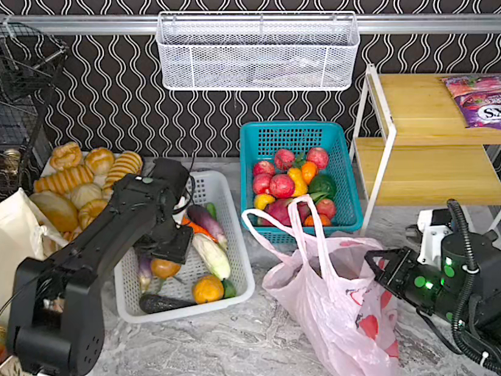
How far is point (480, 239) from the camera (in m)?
0.550
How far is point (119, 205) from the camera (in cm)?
62.9
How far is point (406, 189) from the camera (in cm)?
92.9
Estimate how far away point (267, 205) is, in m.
1.049
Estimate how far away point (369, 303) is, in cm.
78.3
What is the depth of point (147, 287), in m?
0.973
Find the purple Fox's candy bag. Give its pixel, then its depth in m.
(496, 100), 0.822 m
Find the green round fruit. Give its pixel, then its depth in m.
(321, 185), 1.095 m
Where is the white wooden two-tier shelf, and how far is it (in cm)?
(422, 139), 80.5 cm
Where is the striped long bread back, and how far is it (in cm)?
(61, 181), 113.2 cm
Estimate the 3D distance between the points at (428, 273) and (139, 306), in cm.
56.3
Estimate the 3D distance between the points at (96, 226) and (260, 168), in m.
0.630
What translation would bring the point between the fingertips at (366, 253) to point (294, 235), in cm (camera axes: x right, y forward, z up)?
-11.1, 4.6, 2.6
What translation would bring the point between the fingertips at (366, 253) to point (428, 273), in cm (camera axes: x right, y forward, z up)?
5.4, -11.6, -1.7
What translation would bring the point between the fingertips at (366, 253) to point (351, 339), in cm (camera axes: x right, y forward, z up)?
-2.6, -1.1, -13.7
